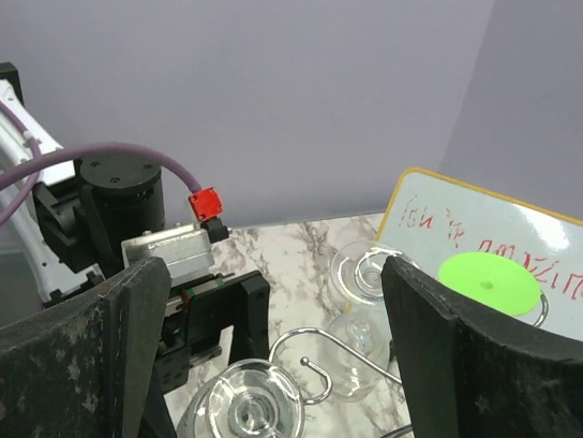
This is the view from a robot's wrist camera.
Input: Of the spot at pixel [329, 428] and the spot at pixel [247, 370], which one is farther from the camera?
1. the spot at pixel [329, 428]
2. the spot at pixel [247, 370]
Output: 1.
Input: Now find how far the spot at pixel [425, 29] is from the spot at pixel [329, 428].
1. 25.1 centimeters
2. 42.3 centimeters
3. 71.3 centimeters
Output: 3.
Input: is the spot at pixel [202, 66] behind the spot at pixel [54, 23] depth-wise
1. Yes
2. No
Output: 1.
Input: how far away is the spot at pixel [318, 131] from the camera in this shot
1. 137.6 centimeters
2. 85.4 centimeters
Output: 2.
Input: Taking 100 centimeters as the threshold, is the spot at pixel [425, 29] beyond it from the camera?
1. Yes
2. No
Output: 2.
